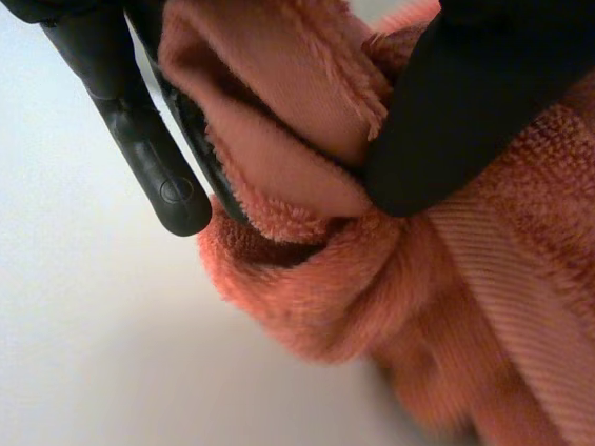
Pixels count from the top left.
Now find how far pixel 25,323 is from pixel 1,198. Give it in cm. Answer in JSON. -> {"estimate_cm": 15.1}
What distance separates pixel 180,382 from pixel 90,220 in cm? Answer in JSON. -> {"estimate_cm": 22.0}
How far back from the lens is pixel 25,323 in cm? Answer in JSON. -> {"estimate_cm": 47.4}
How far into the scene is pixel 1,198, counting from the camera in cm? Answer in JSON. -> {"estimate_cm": 48.2}
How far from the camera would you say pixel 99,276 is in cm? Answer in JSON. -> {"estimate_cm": 49.0}
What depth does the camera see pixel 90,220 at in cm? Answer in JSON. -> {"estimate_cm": 49.4}
